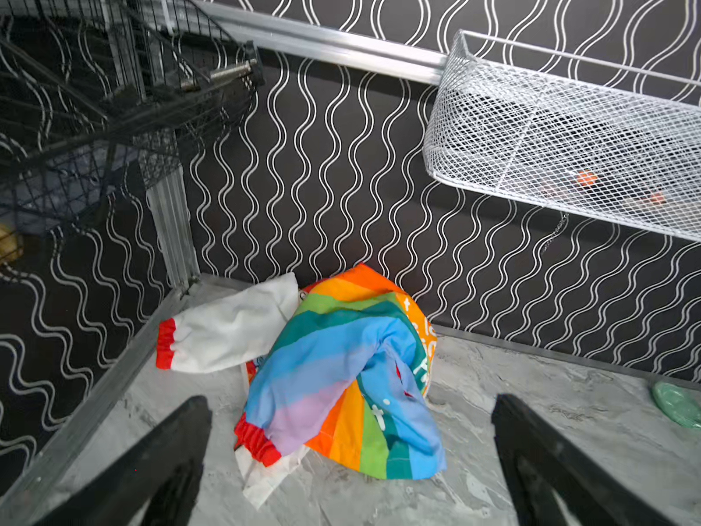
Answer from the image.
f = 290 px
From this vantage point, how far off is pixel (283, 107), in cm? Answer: 40.9 centimeters.
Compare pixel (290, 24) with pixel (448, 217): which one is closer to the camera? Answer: Pixel (290, 24).
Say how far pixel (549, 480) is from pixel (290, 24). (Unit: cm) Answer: 40.6 centimeters.
